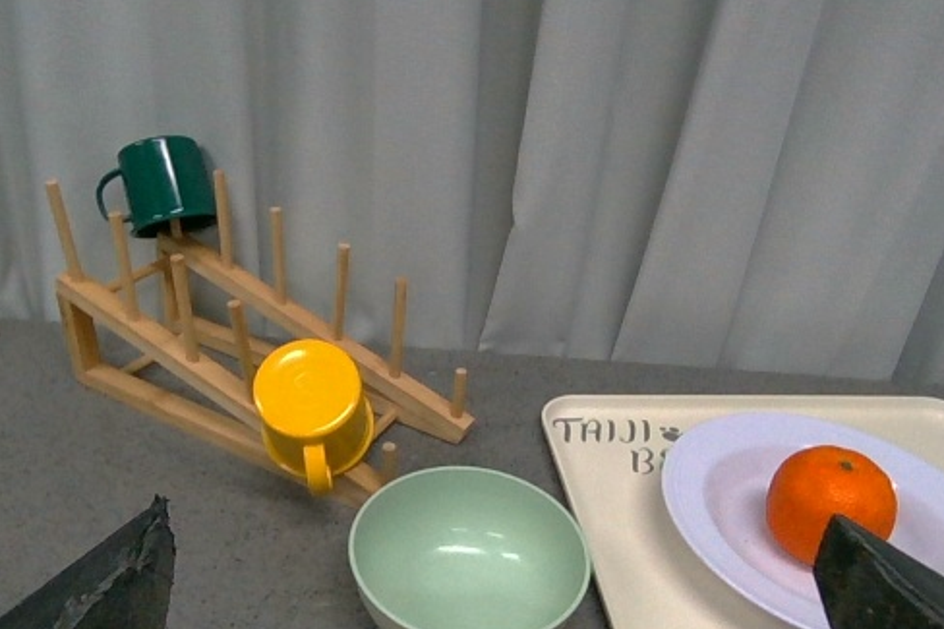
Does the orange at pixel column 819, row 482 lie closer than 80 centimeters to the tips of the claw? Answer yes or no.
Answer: Yes
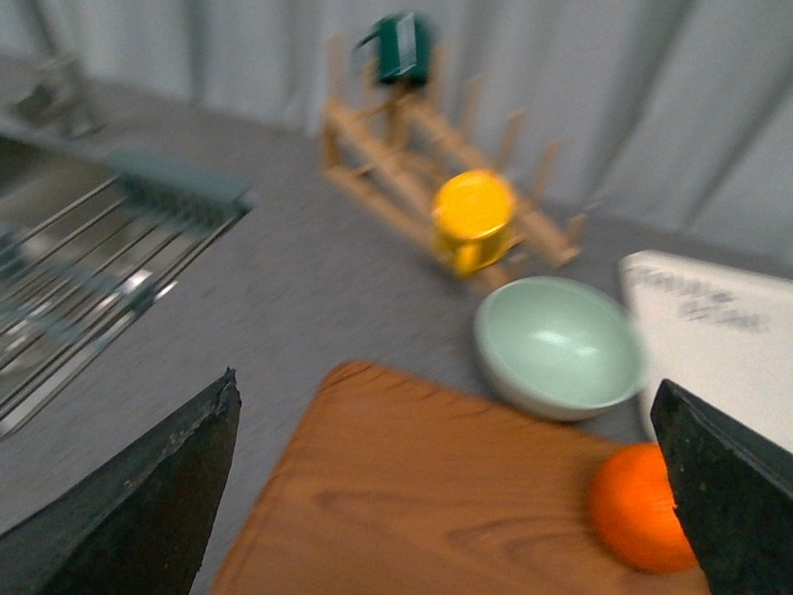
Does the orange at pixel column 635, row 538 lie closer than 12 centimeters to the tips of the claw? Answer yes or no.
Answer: No
